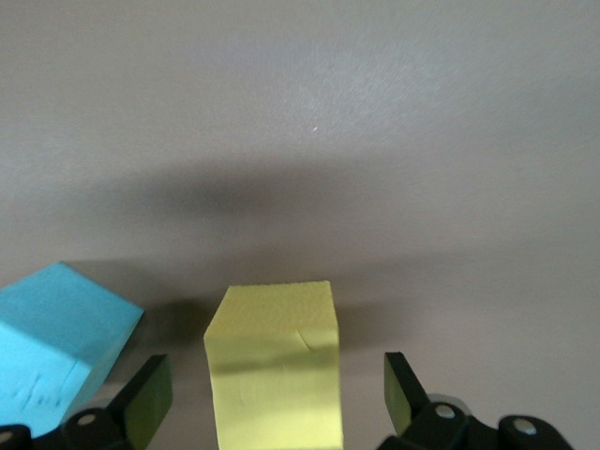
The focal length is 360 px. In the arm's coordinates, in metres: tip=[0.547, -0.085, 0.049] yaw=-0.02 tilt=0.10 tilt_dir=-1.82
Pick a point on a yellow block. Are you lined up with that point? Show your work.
Yellow block: at (272, 341)
Spot straight below the gripper: (278, 358)
Offset right in the picture: about -0.001 m
Offset up in the picture: about 0.015 m
Picture right, in the arm's axes = (cos(yaw), sin(yaw)) = (cos(-0.02), sin(-0.02)) = (1.000, -0.020)
Picture up, in the arm's axes = (-sin(yaw), cos(yaw)) = (0.020, 1.000)
Move = offset right * picture right + offset up * picture up = -0.001 * (1.000, -0.020) + 0.015 * (0.020, 1.000) = (-0.001, 0.015) m
New position = tip + move = (0.547, -0.085) + (-0.001, 0.015) = (0.546, -0.070) m
Length of the move = sqrt((-0.001)^2 + 0.015^2) = 0.015 m
Lined up (within 0.02 m)? 0.015 < 0.02, so yes
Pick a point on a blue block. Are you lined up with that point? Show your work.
Blue block: at (66, 327)
Spot straight below the gripper: (278, 358)
Offset right in the picture: about -0.107 m
Offset up in the picture: about 0.008 m
Picture right, in the arm's axes = (cos(yaw), sin(yaw)) = (cos(-0.02), sin(-0.02)) = (1.000, -0.020)
Picture up, in the arm's axes = (-sin(yaw), cos(yaw)) = (0.020, 1.000)
Move = offset right * picture right + offset up * picture up = -0.107 * (1.000, -0.020) + 0.008 * (0.020, 1.000) = (-0.107, 0.010) m
New position = tip + move = (0.547, -0.085) + (-0.107, 0.010) = (0.440, -0.075) m
Length of the move = sqrt((-0.107)^2 + 0.010^2) = 0.107 m
Lined up (within 0.02 m)? 0.107 >= 0.02, so no
